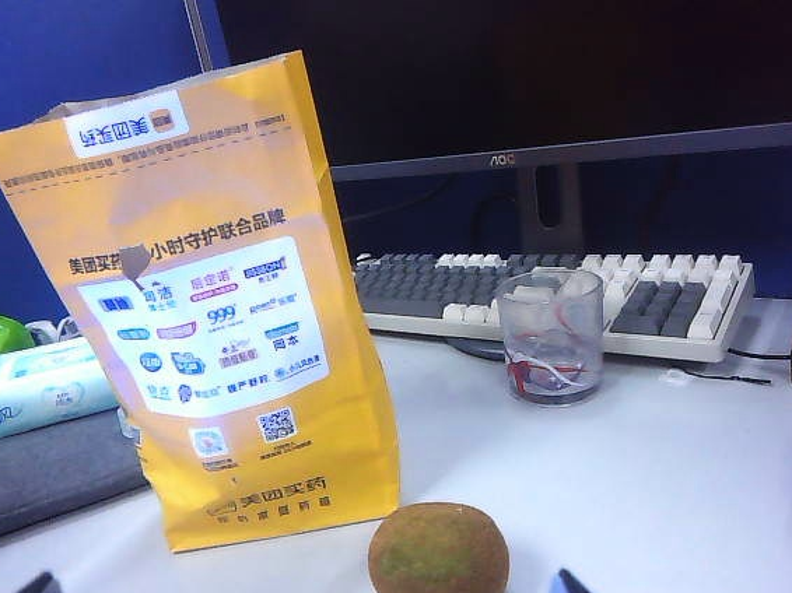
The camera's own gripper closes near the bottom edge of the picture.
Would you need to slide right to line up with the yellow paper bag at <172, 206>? no
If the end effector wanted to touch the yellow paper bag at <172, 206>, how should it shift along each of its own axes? 8.9 centimetres left / 2.6 centimetres down / 22.9 centimetres forward
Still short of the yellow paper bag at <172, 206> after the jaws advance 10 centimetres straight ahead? yes
